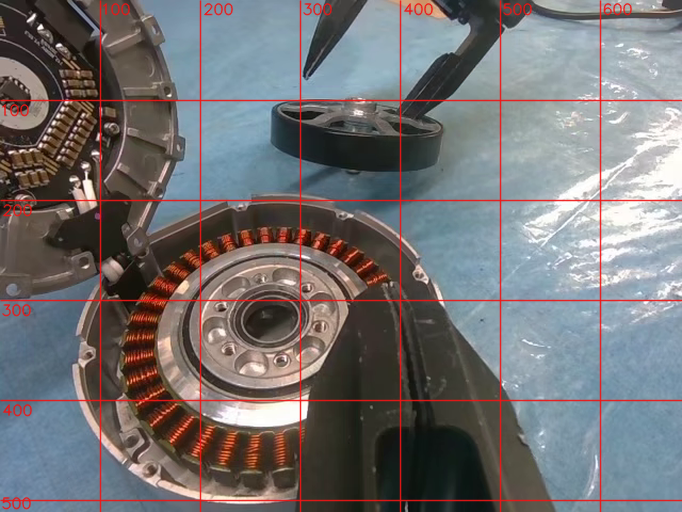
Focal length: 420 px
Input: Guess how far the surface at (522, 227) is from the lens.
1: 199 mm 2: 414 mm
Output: 1
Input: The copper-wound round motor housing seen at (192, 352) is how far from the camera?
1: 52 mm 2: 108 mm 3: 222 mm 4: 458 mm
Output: 2
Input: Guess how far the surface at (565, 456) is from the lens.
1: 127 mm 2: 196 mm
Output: 1
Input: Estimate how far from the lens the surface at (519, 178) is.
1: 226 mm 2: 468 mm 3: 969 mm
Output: 1
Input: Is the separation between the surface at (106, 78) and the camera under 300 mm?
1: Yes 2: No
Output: 1
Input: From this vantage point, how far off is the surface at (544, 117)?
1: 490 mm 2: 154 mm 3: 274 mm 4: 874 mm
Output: 3
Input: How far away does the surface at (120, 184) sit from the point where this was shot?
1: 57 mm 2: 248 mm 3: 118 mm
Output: 3
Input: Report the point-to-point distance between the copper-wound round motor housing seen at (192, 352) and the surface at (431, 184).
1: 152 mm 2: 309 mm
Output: 1
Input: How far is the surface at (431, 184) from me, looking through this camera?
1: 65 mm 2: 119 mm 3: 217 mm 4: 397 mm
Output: 3
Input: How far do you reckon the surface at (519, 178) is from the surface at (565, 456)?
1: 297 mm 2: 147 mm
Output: 2
